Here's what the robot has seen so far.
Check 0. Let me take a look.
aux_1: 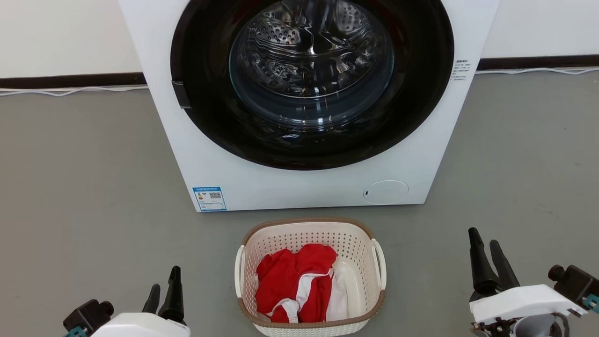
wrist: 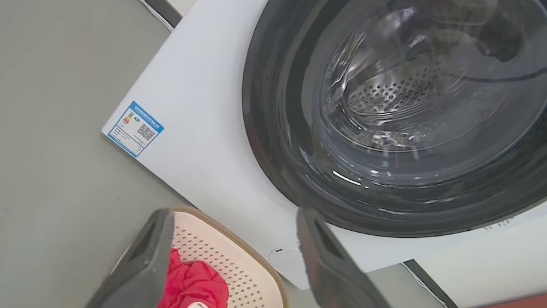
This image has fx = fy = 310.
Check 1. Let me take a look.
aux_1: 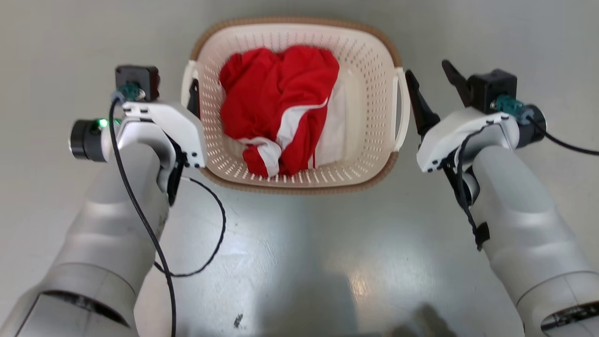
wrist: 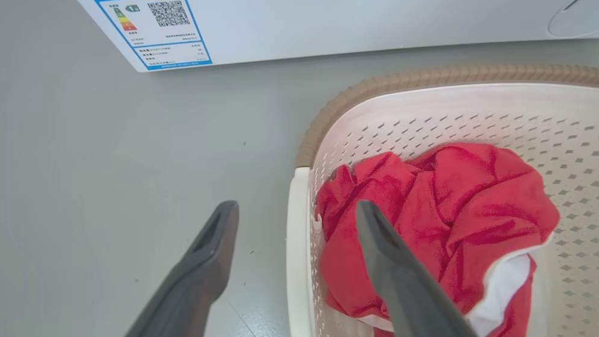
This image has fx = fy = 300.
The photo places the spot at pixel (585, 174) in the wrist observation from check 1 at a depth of 9.8 in.
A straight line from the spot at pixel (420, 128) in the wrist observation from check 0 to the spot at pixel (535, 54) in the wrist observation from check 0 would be 6.6 in long.
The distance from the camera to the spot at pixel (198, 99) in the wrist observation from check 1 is 13.8 in.
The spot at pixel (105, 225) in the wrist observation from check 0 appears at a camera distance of 20.7 in.
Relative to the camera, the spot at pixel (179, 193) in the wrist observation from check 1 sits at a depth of 13.0 in.
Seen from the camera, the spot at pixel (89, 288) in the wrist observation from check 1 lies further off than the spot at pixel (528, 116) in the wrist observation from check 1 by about 2.4 in.
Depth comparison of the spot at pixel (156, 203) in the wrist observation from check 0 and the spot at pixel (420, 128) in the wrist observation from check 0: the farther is the spot at pixel (156, 203) in the wrist observation from check 0.
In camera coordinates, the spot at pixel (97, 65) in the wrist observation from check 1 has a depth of 14.9 in.
